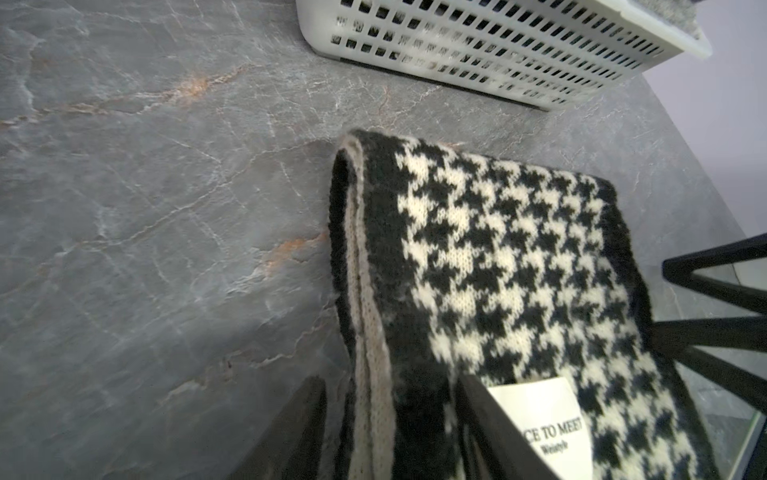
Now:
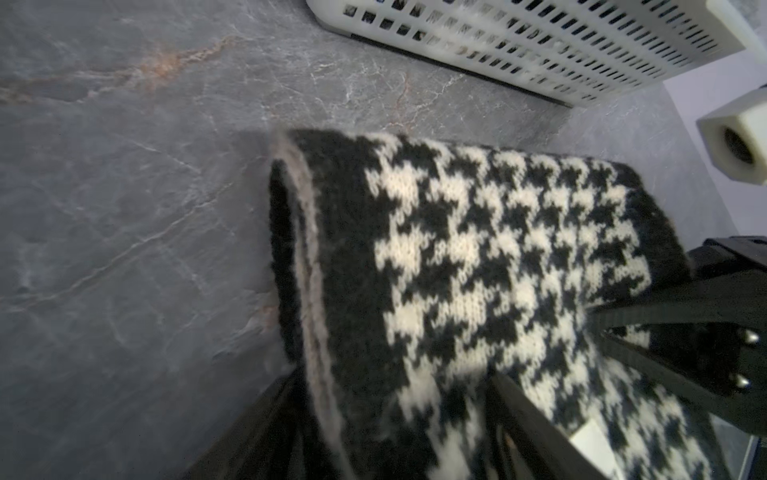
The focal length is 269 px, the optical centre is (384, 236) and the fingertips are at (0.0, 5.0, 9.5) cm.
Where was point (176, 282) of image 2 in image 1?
[201, 238]
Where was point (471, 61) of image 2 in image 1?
[443, 74]
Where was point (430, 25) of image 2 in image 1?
[402, 47]
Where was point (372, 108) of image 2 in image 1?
[357, 114]
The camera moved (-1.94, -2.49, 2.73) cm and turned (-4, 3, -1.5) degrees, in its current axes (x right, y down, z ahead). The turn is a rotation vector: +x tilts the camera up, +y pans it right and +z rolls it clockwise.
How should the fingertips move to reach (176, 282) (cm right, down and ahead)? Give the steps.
Match in image 1: (201, 238)
Lens distortion: small
Corrected for the turn = (201, 238) rotated by (4, -3, 1.5) degrees = (179, 214)
Disparity in y = 214 - 282 = -68 px
Pixels from centre = 214 - 236 = -22 px
Depth = (focal length × move down - pixels from centre × move ahead) / disparity = (269 × (-2.49) - (-22) × 2.73) / (-68) = (-669.81 - (-60.06)) / (-68) = -609.75 / (-68) = 9.0 cm
Right of the camera = (x - centre x) × depth / focal length = (176 - 384) × 9.0 / 269 = -7.0 cm
Down from the camera = (y - centre y) × depth / focal length = (282 - 236) × 9.0 / 269 = 1.5 cm
From the fingertips = (right, down, depth) - fingertips = (-7.0, 1.5, 9.0) - (0.0, 5.0, 9.5) = (-7.0, -3.5, -0.5) cm
Between the fingers? no
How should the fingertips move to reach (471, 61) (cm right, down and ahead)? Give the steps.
Match in image 1: (443, 74)
Lens distortion: small
Corrected for the turn = (443, 74) rotated by (4, -3, 1.5) degrees = (435, 51)
Disparity in x = 435 - 471 = -36 px
Pixels from centre = 435 - 384 = 51 px
Depth = (focal length × move right - pixels from centre × move ahead) / disparity = (269 × (-1.94) - 51 × 2.73) / (-36) = (-521.86 - 139.23) / (-36) = -661.09 / (-36) = 18.4 cm
Right of the camera ≈ 6.0 cm
Down from the camera ≈ -11.2 cm
From the fingertips = (right, down, depth) - fingertips = (6.0, -11.2, 18.4) - (0.0, 5.0, 9.5) = (6.0, -16.2, 8.9) cm
Between the fingers? no
